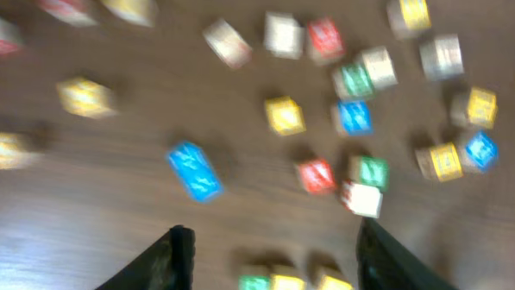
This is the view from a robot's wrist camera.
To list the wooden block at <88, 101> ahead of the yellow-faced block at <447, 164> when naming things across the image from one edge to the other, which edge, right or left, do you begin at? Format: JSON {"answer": "left"}
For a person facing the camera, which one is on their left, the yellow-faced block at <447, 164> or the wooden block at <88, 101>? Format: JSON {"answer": "the yellow-faced block"}
